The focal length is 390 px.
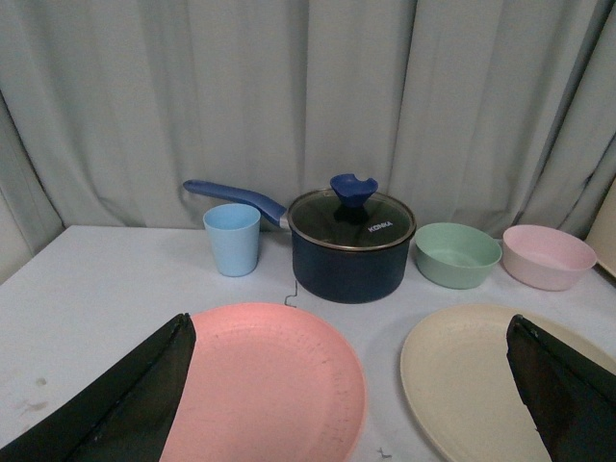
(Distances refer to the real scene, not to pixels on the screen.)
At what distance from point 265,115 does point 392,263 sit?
25.9 cm

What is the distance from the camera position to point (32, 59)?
476 mm

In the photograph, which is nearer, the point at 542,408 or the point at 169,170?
the point at 542,408

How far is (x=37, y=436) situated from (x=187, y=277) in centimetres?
49.7

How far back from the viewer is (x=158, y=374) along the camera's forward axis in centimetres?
8.1

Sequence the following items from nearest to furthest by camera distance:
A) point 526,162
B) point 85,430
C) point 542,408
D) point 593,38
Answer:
point 85,430
point 542,408
point 593,38
point 526,162

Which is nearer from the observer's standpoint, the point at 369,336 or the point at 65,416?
the point at 65,416

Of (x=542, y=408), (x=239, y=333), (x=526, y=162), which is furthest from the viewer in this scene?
(x=526, y=162)

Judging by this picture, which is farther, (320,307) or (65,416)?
(320,307)

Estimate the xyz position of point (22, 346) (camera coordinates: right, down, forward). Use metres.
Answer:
(-0.323, 0.124, 0.430)

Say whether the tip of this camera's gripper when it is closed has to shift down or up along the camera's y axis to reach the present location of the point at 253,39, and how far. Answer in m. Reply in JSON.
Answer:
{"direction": "up", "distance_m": 0.261}

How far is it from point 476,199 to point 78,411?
24.35 inches

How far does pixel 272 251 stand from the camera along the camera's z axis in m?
0.597

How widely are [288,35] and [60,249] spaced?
465 mm

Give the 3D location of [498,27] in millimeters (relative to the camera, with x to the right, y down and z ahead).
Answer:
(229, -252, 457)

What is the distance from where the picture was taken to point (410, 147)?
1.753 ft

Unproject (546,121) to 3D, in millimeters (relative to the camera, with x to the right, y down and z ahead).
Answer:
(320, -154, 511)

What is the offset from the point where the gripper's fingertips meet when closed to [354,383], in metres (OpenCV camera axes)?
(0.035, 0.116, 0.258)

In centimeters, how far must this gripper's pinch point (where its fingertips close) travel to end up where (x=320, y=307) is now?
40.0

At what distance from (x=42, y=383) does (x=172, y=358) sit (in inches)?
15.90

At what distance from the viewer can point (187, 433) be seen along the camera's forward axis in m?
0.340

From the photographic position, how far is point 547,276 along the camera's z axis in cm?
51.7

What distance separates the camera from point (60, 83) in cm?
50.3

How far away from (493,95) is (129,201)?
559mm

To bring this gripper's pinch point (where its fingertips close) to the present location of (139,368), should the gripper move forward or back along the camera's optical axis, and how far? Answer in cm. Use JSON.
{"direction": "back", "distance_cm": 2.5}

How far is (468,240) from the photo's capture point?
58.6 centimetres

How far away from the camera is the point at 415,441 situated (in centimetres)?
33.9
